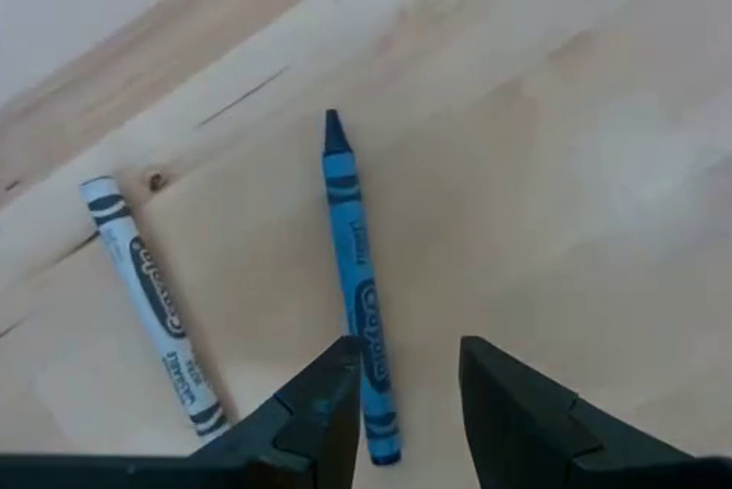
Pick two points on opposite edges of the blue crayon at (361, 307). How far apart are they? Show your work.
True size: about 9.0 cm
Opposite edges: (330, 111), (387, 463)
Size in pixels = sqrt((387 - 330)^2 + (463 - 111)^2) = 357 px
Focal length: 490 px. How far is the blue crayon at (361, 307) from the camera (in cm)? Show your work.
Depth = focal length * true size / size in pixels = 490 * 9.0 / 357 = 12.4 cm
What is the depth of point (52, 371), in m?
0.133
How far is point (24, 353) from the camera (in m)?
0.133
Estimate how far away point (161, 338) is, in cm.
12.4
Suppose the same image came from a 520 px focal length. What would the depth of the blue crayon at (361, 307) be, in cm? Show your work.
Depth = focal length * true size / size in pixels = 520 * 9.0 / 357 = 13.1 cm
